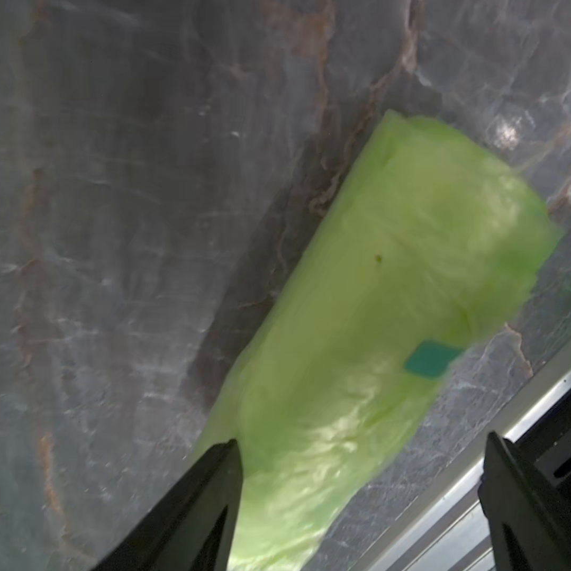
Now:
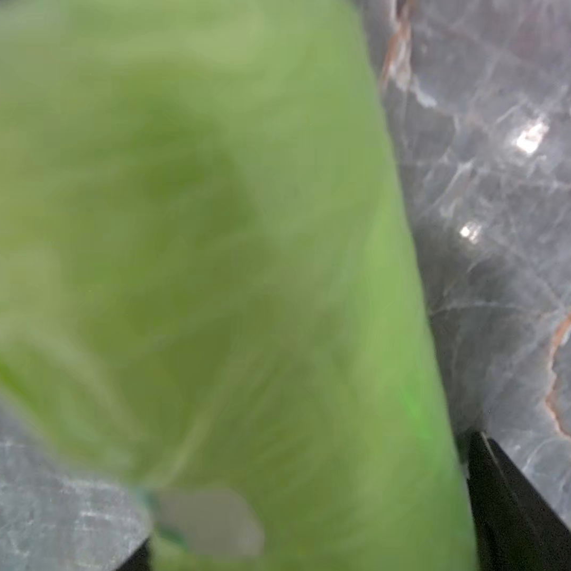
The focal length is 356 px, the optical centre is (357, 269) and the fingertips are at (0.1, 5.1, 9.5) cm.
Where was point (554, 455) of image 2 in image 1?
[503, 345]
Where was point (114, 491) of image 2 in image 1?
[173, 374]
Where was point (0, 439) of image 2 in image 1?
[88, 328]
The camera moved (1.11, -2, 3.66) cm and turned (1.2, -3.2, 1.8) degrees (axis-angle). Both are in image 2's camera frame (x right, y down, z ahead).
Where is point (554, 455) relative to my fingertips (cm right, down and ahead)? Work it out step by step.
Match in image 1: (503, 345)
Lens distortion: small
Without the rotation = (503, 345) rotated by (-1.2, 3.2, -1.8) degrees = (530, 350)
Parallax in y = 350 − 455 = -105 px
Pixels from centre = 350 − 269 = 81 px
Depth = (focal length × move down − pixels from centre × move ahead) ÷ parallax = (356 × (-2) − 81 × 3.66) ÷ (-105) = (-712 − 296.46) ÷ (-105) = -1008.46 ÷ (-105) = 9.6 cm
Right of the camera ≈ 5.4 cm
Down from the camera ≈ 4.7 cm
Offset = (right, down, depth) − fingertips = (5.4, 4.7, 9.6) − (0.1, 5.1, 9.5) = (5.3, -0.4, 0.1) cm
If I closed now, would that point be between the fingertips? no
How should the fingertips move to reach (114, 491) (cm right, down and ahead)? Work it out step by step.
Match in image 1: (173, 374)
Lens distortion: small
Without the rotation = (173, 374) rotated by (-1.2, 3.2, -1.8) degrees = (200, 385)
Parallax in y = 385 − 491 = -106 px
Pixels from centre = 385 − 269 = 116 px
Depth = (focal length × move down − pixels from centre × move ahead) ÷ parallax = (356 × (-2) − 116 × 3.66) ÷ (-106) = (-712 − 424.56) ÷ (-106) = -1136.56 ÷ (-106) = 10.7 cm
Right of the camera ≈ -7.3 cm
Down from the camera ≈ 6.2 cm
Offset = (right, down, depth) − fingertips = (-7.3, 6.2, 10.7) − (0.1, 5.1, 9.5) = (-7.4, 1.1, 1.2) cm
If I closed now, would that point be between the fingertips? no
